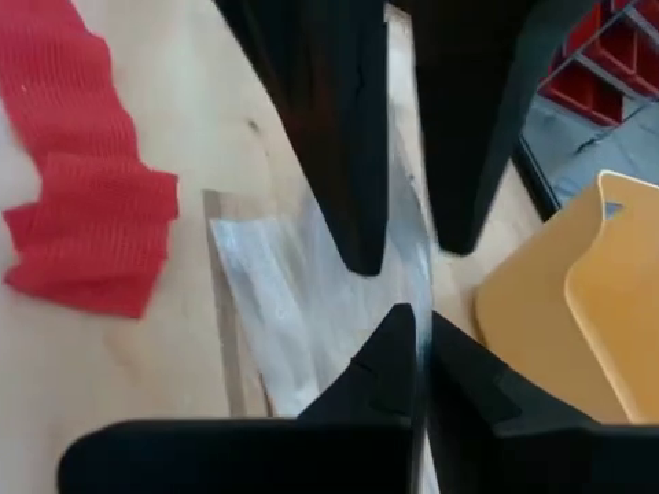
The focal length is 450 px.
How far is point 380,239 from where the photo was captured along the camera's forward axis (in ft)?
0.31

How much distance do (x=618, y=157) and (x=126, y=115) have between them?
433.4 cm

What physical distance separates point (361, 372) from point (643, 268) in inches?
14.80

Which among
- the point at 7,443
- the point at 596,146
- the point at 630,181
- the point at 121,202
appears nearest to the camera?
the point at 7,443

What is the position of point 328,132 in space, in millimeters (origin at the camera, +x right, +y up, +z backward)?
(0, 22, -85)

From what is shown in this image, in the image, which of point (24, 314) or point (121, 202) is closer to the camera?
point (24, 314)

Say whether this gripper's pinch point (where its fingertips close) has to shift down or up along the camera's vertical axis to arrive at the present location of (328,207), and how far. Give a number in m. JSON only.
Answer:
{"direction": "up", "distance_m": 0.027}

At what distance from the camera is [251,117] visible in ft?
0.97

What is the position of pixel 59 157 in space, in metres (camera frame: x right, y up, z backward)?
(-0.120, 0.040, -0.211)

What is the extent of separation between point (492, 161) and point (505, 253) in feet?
0.99

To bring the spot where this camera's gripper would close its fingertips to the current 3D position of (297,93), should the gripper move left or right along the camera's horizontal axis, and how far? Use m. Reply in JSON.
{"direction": "left", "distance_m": 0.028}

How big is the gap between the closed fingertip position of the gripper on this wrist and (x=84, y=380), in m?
0.13

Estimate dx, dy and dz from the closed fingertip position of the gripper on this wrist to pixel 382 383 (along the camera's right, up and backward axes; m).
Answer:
(-0.014, -0.002, 0.041)

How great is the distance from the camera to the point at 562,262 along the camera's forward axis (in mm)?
243

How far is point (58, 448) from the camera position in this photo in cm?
15.9

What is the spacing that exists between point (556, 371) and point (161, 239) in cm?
22.6

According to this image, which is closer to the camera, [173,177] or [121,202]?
[121,202]

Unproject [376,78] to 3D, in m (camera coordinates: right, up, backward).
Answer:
(0.009, 0.032, -0.082)

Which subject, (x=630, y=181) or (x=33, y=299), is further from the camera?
(x=630, y=181)

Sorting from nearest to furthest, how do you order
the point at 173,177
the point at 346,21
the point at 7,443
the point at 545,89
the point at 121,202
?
1. the point at 346,21
2. the point at 7,443
3. the point at 121,202
4. the point at 173,177
5. the point at 545,89

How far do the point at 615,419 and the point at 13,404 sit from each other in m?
0.26

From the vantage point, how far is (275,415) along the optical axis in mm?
202

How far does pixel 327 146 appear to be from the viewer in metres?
0.09

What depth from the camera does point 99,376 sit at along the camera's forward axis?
0.18 metres

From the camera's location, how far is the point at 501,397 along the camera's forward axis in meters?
0.06

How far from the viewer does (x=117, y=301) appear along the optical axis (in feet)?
0.64

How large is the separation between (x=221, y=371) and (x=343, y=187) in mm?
139
